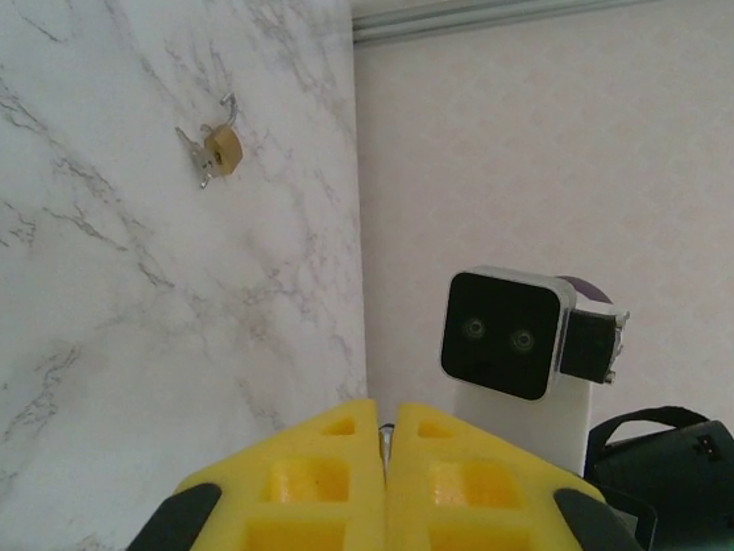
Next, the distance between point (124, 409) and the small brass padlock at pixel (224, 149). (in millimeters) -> 165 millimeters
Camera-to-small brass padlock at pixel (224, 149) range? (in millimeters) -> 319 millimeters
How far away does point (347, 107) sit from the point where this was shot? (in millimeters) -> 706 millimeters
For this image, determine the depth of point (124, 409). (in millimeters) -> 229 millimeters
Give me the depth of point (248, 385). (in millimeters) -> 348 millimeters
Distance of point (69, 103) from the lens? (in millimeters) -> 210 millimeters
